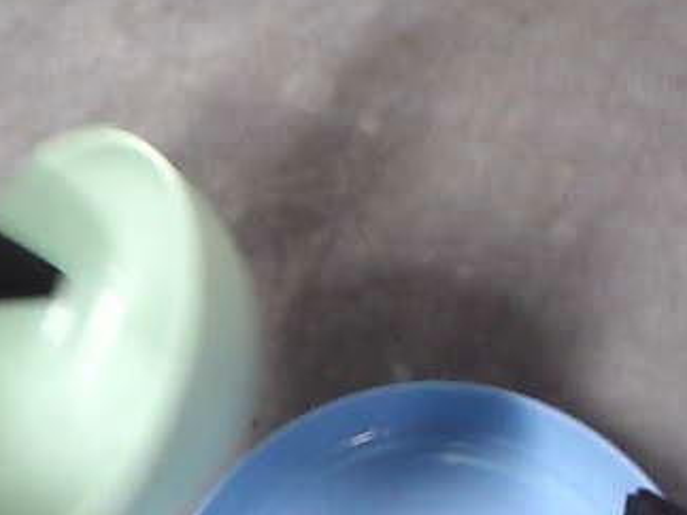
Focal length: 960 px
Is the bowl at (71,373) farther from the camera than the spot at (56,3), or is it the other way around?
Farther: the spot at (56,3)
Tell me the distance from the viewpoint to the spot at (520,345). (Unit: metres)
0.386 m, roughly.
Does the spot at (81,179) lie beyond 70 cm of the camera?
no
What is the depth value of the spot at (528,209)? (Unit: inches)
About 16.6 in from the camera.
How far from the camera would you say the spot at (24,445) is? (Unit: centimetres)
The depth is 34.8 cm.
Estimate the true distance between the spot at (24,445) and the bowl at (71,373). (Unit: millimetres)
About 32 mm.
